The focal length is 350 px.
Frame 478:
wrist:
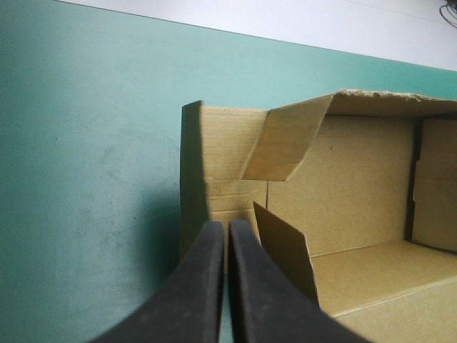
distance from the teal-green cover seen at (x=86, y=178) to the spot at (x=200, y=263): 33 cm
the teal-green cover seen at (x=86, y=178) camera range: 39 cm
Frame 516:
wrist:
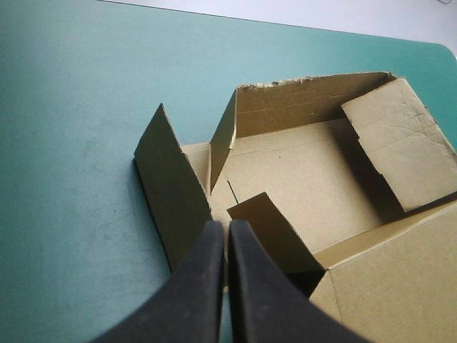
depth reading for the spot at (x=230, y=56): 58 cm
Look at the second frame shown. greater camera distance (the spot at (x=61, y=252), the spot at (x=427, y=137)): the spot at (x=427, y=137)
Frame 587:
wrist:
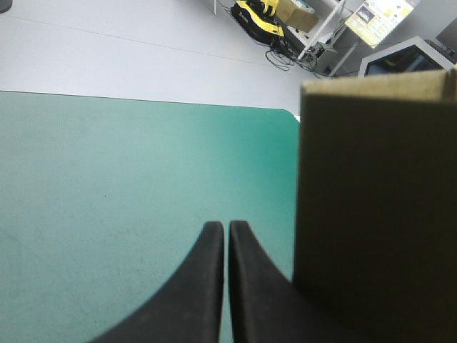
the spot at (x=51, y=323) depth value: 35 cm
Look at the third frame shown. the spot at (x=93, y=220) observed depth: 45 cm
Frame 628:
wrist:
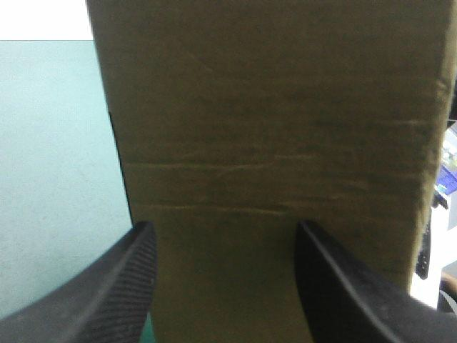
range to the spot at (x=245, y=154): 12 cm
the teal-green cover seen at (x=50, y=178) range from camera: 45 cm
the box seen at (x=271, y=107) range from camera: 11 cm
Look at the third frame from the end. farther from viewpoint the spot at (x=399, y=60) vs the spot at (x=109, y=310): the spot at (x=399, y=60)
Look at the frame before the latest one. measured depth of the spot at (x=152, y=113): 69 cm
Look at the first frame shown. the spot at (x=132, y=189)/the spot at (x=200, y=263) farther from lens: the spot at (x=132, y=189)
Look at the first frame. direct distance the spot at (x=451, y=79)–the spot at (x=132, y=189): 79 cm
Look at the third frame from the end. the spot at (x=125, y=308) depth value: 33 cm
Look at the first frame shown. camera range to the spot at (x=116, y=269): 35 cm
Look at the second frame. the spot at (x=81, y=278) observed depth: 33 cm
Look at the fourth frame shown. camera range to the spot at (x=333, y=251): 9 cm
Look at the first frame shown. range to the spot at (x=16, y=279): 32 cm
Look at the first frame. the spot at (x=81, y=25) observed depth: 51 cm
